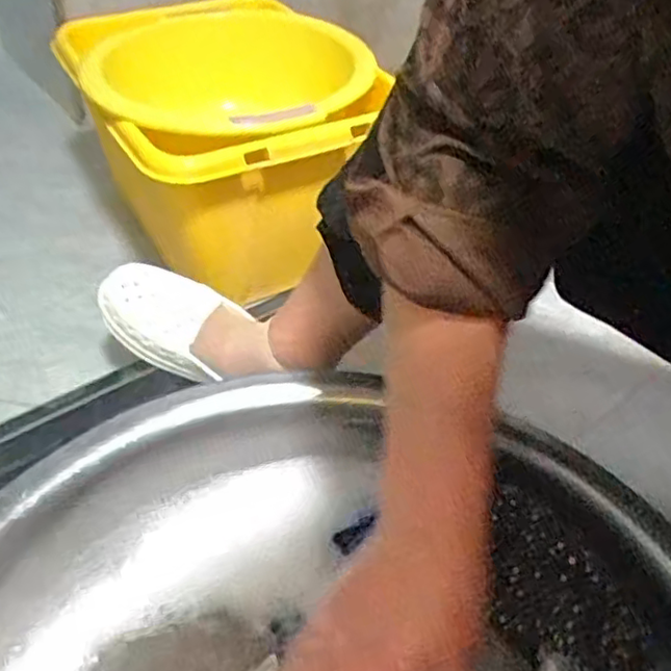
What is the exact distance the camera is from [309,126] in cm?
70.7

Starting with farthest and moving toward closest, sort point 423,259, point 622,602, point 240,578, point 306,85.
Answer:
point 306,85
point 240,578
point 622,602
point 423,259

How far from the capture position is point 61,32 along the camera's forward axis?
830mm

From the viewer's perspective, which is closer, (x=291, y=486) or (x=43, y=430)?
(x=291, y=486)

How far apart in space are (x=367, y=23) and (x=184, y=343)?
0.649 metres

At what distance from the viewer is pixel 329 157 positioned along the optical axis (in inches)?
28.74

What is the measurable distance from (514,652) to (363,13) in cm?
90.8

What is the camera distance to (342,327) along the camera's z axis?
0.626 metres

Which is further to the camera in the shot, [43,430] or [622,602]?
[43,430]

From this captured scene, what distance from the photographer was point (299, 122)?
27.81 inches

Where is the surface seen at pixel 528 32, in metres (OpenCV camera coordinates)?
(0.074, -0.116, 0.262)

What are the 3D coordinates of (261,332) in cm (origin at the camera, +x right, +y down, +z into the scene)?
(-7.3, -0.3, 69.0)

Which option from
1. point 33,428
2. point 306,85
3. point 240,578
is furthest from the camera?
point 306,85

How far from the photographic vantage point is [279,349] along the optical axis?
65.7 centimetres

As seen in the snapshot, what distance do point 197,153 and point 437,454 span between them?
42.9 cm

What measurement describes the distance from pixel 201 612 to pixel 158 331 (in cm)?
26.7

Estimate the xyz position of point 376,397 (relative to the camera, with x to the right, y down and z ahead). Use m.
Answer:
(0.034, 0.052, 0.578)

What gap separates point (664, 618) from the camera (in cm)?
43.1

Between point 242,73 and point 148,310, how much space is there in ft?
1.342

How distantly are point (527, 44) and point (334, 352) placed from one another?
0.406 m

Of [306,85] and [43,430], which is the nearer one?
[43,430]

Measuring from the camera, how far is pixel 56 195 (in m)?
1.069

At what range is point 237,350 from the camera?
0.679m
